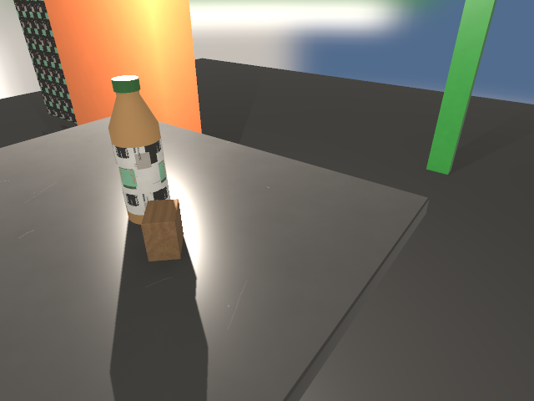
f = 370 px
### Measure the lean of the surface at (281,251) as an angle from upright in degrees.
About 90 degrees.

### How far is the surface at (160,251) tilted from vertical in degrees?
About 0 degrees.

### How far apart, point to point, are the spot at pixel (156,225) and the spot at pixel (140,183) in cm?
About 8.4 centimetres.

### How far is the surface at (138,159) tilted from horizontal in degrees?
About 90 degrees.

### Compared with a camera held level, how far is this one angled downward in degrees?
About 30 degrees.

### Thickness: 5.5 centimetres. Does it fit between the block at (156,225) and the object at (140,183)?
No.

